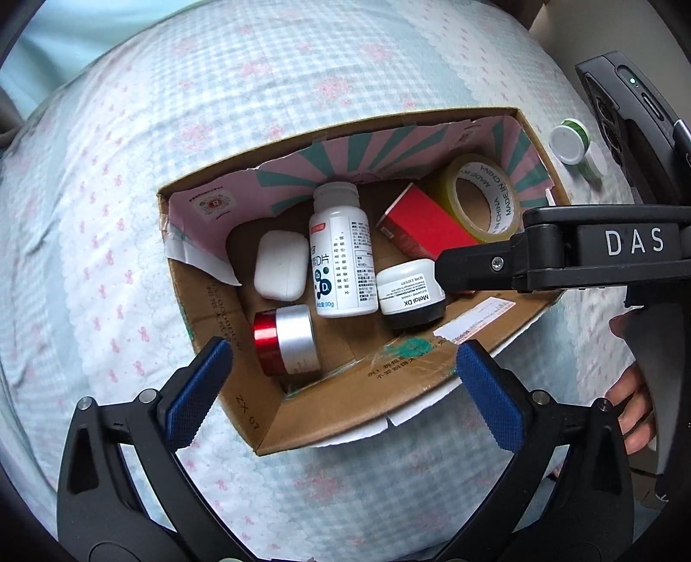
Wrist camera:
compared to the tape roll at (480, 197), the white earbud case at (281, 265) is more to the left in this shot.
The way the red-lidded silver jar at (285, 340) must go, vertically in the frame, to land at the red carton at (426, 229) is up.
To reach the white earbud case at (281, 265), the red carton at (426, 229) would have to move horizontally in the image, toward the left.
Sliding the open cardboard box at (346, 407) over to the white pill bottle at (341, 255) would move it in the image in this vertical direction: up.
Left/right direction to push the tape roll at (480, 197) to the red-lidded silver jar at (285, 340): left.
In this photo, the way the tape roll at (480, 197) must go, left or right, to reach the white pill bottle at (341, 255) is left.
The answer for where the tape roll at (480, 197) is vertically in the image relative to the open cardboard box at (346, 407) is up.
